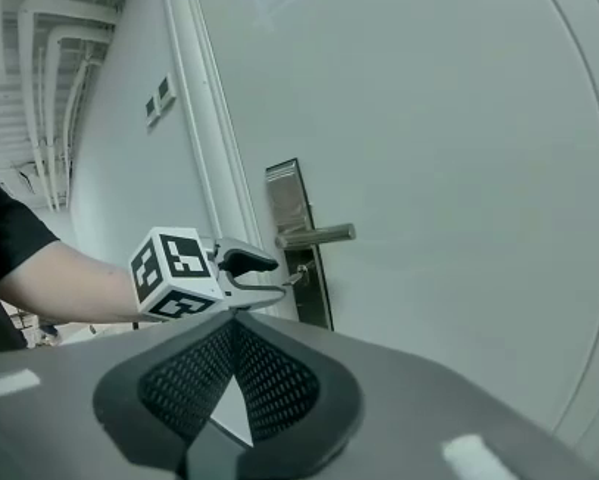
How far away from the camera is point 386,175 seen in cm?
31.1

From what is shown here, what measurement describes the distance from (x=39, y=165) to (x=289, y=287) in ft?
10.42

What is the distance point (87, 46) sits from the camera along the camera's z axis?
0.59 m

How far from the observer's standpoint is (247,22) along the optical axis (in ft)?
1.03

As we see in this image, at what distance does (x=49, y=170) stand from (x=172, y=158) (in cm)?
291.2

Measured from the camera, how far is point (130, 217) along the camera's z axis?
865 mm

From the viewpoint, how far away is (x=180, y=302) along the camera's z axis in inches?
7.78

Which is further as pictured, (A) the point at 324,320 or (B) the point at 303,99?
(A) the point at 324,320

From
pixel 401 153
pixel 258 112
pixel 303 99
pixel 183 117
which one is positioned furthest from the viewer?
pixel 183 117

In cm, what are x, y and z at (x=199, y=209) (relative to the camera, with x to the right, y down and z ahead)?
(-26.4, -7.7, 54.4)

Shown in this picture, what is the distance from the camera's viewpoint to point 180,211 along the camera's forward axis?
1.964 feet

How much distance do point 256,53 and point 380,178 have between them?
0.33m

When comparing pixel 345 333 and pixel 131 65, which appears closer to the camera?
pixel 345 333

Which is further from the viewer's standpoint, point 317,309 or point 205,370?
point 317,309

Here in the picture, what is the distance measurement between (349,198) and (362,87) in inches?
6.55

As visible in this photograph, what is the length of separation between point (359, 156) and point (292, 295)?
29.0 cm

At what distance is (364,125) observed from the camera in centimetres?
30.2

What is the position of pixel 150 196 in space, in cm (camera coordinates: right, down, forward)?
(-54.4, -15.0, 68.8)

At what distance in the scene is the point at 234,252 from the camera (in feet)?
0.99

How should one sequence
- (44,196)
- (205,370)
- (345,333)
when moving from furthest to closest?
(44,196) → (345,333) → (205,370)

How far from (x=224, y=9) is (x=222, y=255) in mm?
542

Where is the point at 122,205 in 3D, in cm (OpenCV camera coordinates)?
(-88.9, -15.3, 89.3)

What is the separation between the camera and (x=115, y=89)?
68.1cm
